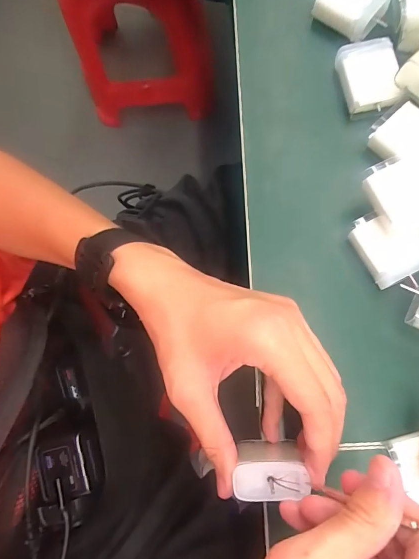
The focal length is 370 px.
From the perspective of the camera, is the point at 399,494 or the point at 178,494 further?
the point at 178,494

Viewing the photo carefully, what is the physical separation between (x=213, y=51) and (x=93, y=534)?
0.941 meters

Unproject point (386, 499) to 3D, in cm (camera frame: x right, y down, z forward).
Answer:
(7.6, 9.4, 14.6)

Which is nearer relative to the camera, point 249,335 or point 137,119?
point 249,335

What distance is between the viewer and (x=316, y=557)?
0.134 metres

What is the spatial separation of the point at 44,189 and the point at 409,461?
0.330 metres

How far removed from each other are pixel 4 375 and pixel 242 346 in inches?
8.94

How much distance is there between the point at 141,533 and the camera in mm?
379

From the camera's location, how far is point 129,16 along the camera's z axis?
1.177 metres

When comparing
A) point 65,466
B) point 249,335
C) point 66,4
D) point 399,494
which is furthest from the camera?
point 66,4

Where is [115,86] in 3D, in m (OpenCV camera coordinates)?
(-0.256, -0.526, 1.065)

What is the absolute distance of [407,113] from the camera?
0.268 m

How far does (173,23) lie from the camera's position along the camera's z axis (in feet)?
2.741

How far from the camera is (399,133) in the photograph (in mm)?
266

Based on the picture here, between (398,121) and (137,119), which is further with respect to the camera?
(137,119)

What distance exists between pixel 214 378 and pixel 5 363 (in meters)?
0.208

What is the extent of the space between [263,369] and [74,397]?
26.2 cm

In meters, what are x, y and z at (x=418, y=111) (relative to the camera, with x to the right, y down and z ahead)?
(0.155, -0.122, 0.268)

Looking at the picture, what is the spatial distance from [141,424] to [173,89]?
0.914 metres

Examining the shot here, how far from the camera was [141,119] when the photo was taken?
115.8 cm

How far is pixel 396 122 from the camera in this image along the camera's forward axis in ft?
0.880

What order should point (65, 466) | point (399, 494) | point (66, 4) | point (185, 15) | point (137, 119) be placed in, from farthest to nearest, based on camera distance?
point (137, 119) → point (66, 4) → point (185, 15) → point (65, 466) → point (399, 494)

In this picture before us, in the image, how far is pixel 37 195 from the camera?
303 mm
